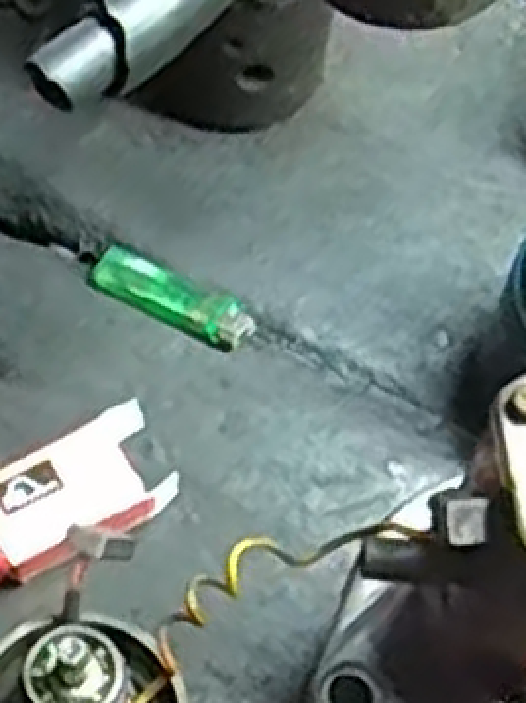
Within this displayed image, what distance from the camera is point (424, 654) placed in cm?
41.6

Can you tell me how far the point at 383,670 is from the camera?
42.0 centimetres

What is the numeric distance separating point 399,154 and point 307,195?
55 mm

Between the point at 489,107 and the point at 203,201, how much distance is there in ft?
0.53

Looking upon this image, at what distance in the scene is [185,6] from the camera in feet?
1.34

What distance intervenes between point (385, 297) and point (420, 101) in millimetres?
118

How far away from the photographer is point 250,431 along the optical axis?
609 millimetres

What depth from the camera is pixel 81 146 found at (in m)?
0.67

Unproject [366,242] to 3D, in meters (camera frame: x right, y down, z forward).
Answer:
(0.050, -0.053, 0.662)

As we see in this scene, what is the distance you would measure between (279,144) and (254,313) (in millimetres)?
99

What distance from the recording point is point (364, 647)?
16.70 inches

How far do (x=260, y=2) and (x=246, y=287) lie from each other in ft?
0.43

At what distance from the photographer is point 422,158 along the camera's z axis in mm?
689

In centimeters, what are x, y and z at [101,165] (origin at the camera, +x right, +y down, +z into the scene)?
(-8.1, -9.2, 66.8)

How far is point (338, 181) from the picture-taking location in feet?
2.22

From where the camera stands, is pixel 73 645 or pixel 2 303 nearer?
pixel 73 645

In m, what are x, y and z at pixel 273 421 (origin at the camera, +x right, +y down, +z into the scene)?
(0.005, 0.032, 0.613)

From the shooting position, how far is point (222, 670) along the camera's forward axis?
557mm
